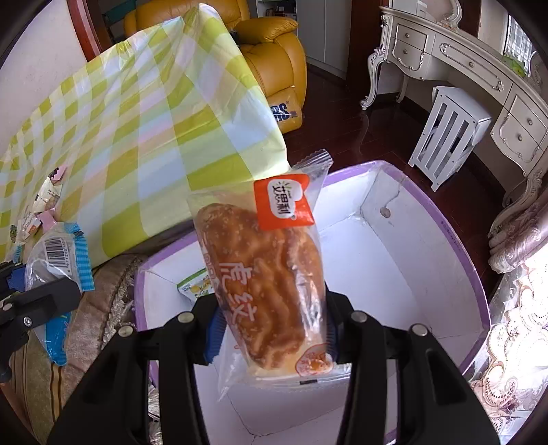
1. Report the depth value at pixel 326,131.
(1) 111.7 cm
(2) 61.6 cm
(1)
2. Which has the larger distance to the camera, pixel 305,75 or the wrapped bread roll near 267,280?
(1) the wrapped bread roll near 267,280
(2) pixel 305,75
(2)
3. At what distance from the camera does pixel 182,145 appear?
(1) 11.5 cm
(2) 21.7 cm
(2)
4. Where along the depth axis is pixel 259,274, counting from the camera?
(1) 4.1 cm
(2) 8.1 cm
(2)
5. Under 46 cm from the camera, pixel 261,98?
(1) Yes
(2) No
(1)
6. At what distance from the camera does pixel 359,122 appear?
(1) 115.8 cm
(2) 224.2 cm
(1)
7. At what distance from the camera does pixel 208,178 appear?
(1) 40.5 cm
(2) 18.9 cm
(2)
